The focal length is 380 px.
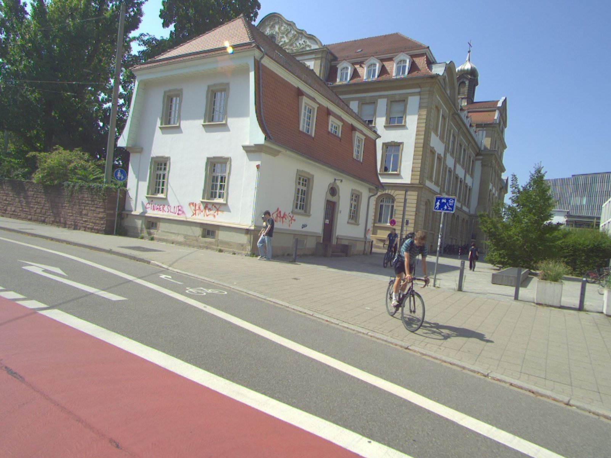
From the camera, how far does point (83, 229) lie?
2035cm

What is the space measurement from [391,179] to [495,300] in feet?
84.2

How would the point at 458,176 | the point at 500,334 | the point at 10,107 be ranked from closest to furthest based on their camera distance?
the point at 500,334
the point at 10,107
the point at 458,176

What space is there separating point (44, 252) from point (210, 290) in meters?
6.72

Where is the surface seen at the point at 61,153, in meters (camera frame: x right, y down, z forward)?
(-14.08, -4.19, 22.99)

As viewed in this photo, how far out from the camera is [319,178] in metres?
18.8

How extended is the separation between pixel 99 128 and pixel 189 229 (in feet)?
50.7

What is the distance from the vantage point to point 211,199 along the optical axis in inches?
662

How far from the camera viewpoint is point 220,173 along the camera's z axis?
16612 mm

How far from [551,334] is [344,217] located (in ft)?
48.9

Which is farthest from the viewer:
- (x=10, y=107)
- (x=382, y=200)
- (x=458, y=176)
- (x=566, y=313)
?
(x=458, y=176)

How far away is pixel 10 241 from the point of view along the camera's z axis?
1414cm

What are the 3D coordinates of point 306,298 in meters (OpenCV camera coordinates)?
(0.02, 1.52, 8.52)

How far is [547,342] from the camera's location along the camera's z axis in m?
6.31

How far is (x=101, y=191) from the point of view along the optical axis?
63.6ft

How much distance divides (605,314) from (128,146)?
20.4 metres

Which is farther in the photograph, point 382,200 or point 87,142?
point 382,200

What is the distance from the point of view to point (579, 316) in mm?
8585

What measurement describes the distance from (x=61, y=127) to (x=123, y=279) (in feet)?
92.4

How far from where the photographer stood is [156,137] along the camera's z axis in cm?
1891

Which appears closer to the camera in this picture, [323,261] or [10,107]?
[323,261]

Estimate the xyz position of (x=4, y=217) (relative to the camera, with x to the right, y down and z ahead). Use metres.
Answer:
(-19.17, -0.68, 25.54)

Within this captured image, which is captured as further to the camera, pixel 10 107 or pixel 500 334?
pixel 10 107
